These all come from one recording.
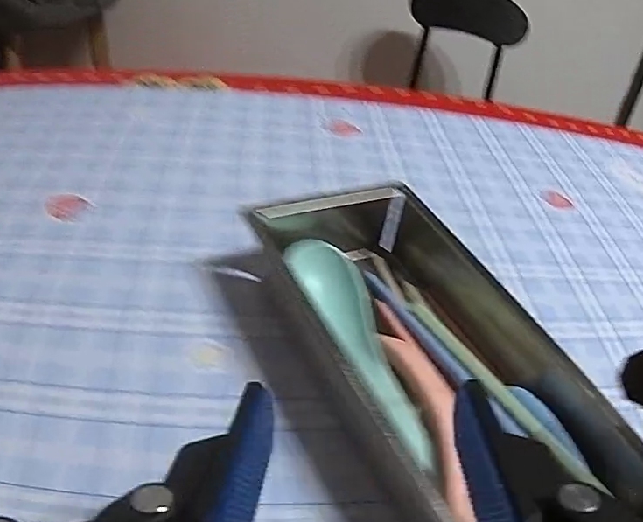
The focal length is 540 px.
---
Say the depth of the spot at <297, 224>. Roughly 27.4 cm.
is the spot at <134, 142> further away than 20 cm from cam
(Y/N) Y.
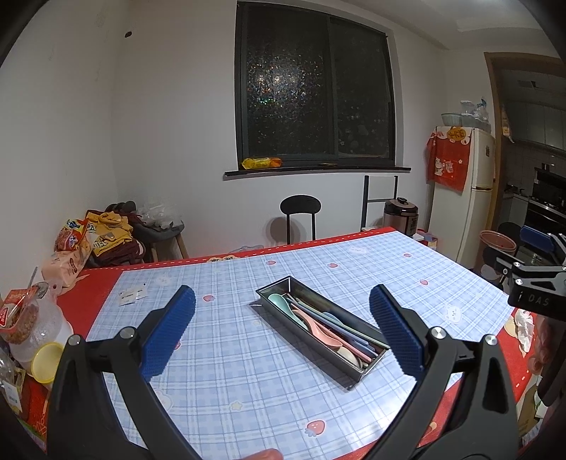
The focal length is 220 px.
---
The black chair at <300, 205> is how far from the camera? Roughly 131.4 cm.
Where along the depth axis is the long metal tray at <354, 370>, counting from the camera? Roughly 25.8 cm.
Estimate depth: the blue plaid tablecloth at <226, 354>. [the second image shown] Roughly 33.3 cm.
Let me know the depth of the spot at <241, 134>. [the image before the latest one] Roughly 40.5 cm.
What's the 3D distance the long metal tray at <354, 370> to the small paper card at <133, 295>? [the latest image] Roughly 54.6 cm.
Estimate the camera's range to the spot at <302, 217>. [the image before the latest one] Roughly 27.4 cm.
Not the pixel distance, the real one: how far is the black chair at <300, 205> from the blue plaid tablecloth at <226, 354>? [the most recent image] Roughly 106.5 cm.
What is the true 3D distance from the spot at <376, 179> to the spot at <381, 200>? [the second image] Roughly 19.4 cm.
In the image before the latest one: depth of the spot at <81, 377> Roughly 22.2 cm.
